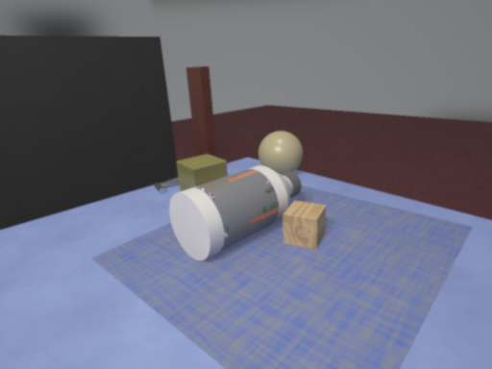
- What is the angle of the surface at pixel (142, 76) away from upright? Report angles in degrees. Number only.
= 0
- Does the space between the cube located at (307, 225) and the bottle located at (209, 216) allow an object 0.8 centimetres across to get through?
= No
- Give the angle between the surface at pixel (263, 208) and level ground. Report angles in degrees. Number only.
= 81
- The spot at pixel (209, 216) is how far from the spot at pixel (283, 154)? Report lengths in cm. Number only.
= 22.0
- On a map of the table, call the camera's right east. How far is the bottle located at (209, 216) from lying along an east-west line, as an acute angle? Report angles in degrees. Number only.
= 43
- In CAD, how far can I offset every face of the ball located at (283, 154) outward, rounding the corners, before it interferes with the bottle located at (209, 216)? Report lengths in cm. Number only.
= 8.1
